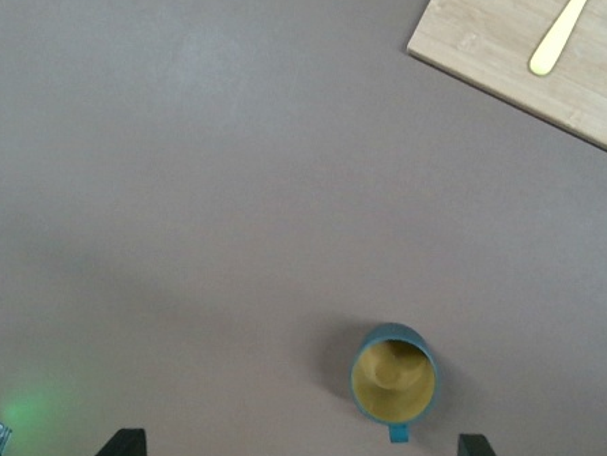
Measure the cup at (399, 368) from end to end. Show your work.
True size ≈ 9.5 cm
Endpoints: (368, 416), (421, 337)
Size in the image = √((421 − 368)² + (416 − 337)²) = 95 px
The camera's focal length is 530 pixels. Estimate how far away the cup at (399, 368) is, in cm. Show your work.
Distance = focal length × true size ÷ size in the image = 530 × 9.5 ÷ 95 = 53.0 cm
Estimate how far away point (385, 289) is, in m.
0.576
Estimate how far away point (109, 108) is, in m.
0.599
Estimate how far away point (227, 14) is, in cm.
57.9
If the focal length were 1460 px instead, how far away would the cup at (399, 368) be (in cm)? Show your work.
Distance = focal length × true size ÷ size in the image = 1460 × 9.5 ÷ 95 = 146.0 cm
